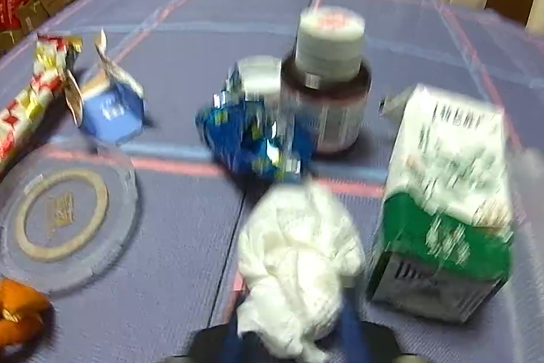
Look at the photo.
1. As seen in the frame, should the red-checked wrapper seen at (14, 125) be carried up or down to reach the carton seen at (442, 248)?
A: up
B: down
B
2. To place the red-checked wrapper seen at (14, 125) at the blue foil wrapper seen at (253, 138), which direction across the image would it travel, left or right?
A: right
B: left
A
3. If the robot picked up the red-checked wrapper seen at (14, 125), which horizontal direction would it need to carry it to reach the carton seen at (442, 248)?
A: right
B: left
A
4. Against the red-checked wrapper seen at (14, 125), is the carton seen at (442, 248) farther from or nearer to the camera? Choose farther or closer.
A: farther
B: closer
B
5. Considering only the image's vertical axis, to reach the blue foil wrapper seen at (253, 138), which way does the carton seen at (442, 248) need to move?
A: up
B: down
A
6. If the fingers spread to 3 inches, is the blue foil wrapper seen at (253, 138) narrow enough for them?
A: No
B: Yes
B
